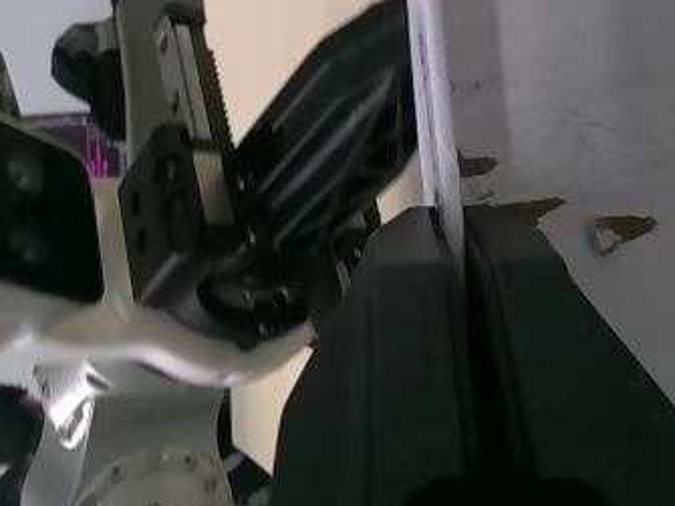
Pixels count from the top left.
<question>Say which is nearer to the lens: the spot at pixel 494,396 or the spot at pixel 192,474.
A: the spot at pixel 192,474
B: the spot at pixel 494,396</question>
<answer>B</answer>
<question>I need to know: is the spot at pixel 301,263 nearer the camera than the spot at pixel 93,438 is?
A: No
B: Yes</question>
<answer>B</answer>
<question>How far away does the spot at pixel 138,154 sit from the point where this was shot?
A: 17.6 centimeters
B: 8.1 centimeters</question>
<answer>A</answer>
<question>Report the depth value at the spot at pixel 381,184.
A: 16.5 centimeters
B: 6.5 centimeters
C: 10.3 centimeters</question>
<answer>A</answer>
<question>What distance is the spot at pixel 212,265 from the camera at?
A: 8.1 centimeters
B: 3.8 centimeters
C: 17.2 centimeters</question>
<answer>C</answer>
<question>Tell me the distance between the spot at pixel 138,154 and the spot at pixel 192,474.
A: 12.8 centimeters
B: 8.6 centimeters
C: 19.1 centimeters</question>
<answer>A</answer>
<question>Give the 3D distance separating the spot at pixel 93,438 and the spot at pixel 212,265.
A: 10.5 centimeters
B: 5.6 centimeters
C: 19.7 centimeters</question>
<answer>A</answer>
